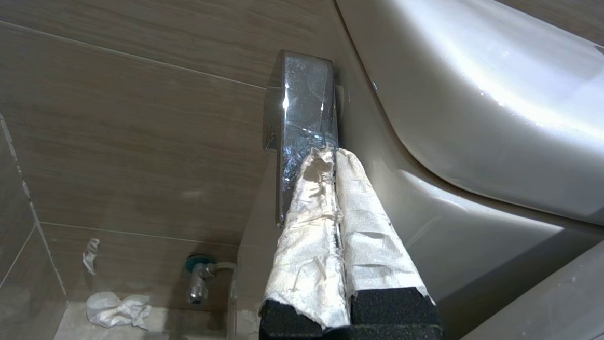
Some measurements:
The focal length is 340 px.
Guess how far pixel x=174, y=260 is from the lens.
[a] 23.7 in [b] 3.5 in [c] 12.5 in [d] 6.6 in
a
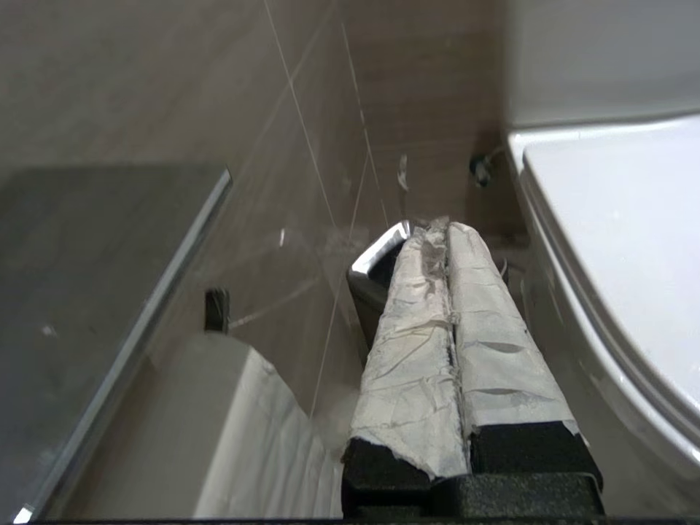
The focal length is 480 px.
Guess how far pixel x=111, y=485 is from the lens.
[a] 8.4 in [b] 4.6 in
a
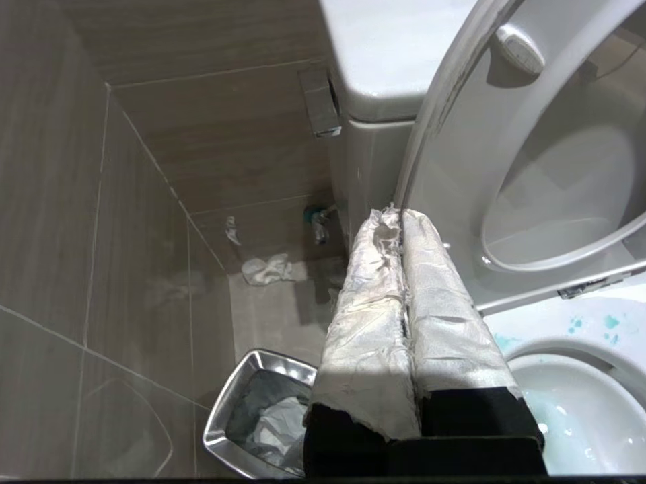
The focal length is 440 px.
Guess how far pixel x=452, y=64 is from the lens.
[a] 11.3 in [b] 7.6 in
a
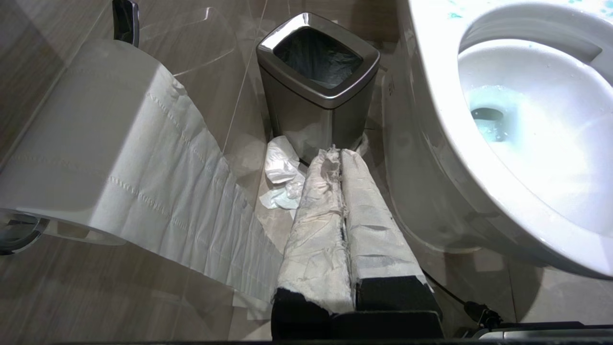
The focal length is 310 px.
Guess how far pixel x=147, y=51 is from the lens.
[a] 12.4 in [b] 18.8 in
a
